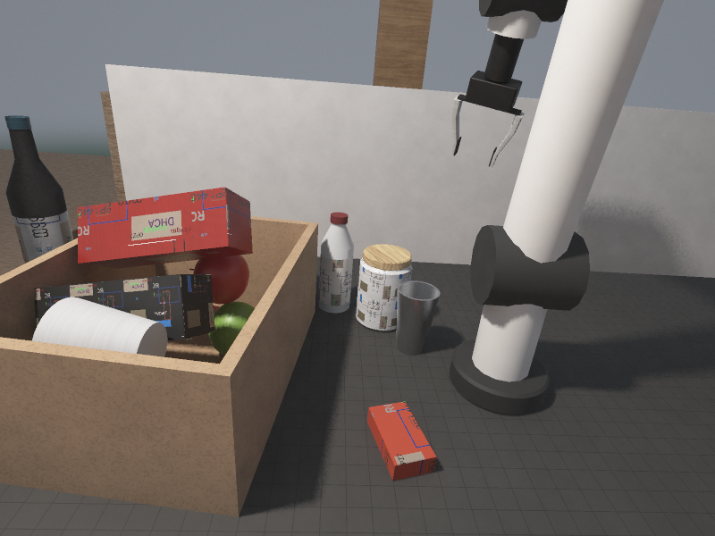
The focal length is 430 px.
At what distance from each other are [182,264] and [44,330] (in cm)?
35.6

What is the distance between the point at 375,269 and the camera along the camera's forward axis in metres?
0.688

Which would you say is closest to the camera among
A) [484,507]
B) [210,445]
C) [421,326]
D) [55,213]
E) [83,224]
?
[210,445]

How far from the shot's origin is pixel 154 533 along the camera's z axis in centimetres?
39.2

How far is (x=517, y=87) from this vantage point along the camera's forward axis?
2.343 ft

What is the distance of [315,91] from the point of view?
1095 millimetres

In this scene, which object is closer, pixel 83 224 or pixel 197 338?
pixel 83 224

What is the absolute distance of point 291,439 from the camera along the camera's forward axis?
505 millimetres

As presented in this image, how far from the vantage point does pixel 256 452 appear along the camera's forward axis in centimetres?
45.8

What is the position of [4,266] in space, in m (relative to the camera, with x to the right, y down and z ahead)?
(-1.908, -0.007, 2.297)

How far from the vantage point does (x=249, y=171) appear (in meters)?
1.172

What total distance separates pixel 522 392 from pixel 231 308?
41.2cm

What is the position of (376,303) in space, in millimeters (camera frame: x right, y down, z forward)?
(32, 59, 705)

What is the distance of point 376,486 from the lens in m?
0.455

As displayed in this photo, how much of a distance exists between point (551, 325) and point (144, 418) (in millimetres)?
693

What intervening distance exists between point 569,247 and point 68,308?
54.7 centimetres

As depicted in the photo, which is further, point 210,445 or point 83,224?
point 83,224
